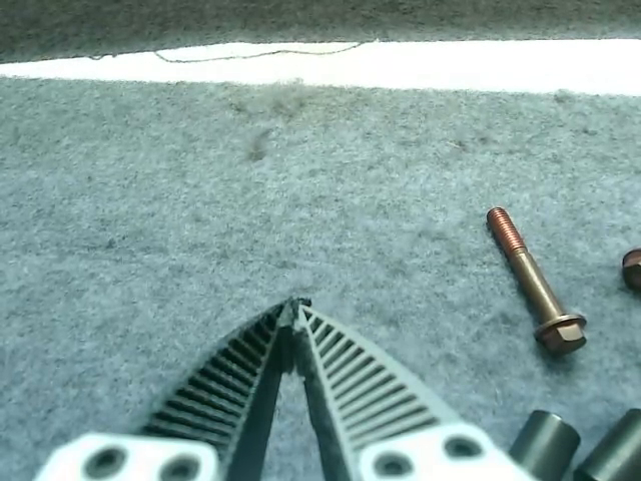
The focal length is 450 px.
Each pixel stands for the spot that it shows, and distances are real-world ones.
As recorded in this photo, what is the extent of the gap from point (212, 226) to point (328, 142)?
87 mm

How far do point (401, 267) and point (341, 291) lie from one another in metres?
0.032

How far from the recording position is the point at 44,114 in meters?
0.309

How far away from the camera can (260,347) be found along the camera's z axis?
0.110 metres

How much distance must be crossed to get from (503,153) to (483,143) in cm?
1.3

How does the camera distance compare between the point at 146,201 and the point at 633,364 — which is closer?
the point at 633,364

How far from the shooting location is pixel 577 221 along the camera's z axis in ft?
0.748

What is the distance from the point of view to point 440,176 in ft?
0.823

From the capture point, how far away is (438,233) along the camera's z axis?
229 mm

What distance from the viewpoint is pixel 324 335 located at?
115mm

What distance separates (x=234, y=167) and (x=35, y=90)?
178 mm

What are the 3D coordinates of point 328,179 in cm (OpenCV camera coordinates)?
(0.4, -3.4, 25.5)

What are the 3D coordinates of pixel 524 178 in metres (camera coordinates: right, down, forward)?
(0.111, -0.033, 0.246)

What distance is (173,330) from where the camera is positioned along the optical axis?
20.9 cm

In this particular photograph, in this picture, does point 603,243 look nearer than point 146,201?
Yes

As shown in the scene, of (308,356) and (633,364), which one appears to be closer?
(308,356)

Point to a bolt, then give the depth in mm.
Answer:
[531,282], 201 mm

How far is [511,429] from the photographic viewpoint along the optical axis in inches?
6.90
